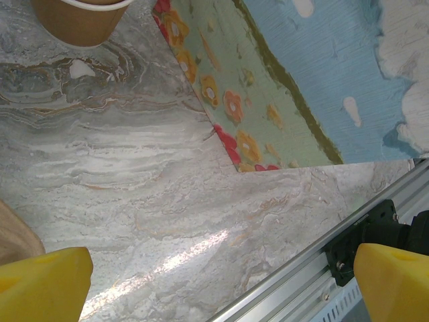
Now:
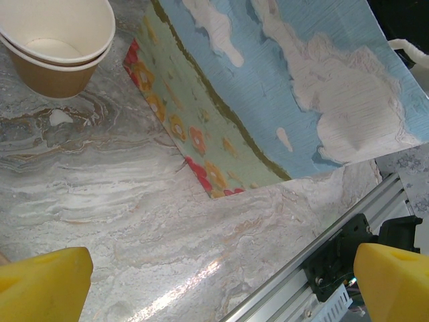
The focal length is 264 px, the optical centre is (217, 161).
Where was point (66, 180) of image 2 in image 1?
[86, 140]
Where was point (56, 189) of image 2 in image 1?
[76, 150]
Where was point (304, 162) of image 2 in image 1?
[369, 143]
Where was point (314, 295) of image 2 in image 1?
[333, 279]
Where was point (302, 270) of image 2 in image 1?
[323, 253]
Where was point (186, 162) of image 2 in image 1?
[214, 131]
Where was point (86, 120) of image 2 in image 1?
[110, 75]
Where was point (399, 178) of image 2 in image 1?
out of view
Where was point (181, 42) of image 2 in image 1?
out of view
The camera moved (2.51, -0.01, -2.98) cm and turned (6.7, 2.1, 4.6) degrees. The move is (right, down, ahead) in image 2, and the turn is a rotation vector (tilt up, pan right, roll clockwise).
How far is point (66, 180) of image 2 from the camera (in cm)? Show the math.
Match in image 1: (86, 140)
Lens distortion: small
Corrected for the turn = (86, 140) rotated by (-6.7, -2.1, -4.6) degrees = (74, 182)
Shift in x = 74 - 66 = 8 px, too small to triangulate
Estimated depth: about 27.1 cm
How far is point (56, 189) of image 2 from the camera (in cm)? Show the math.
Match in image 1: (76, 150)
Lens distortion: small
Corrected for the turn = (76, 150) rotated by (-6.7, -2.1, -4.6) degrees = (63, 193)
Shift in x = 63 - 56 = 7 px, too small to triangulate
Estimated depth: about 26.5 cm
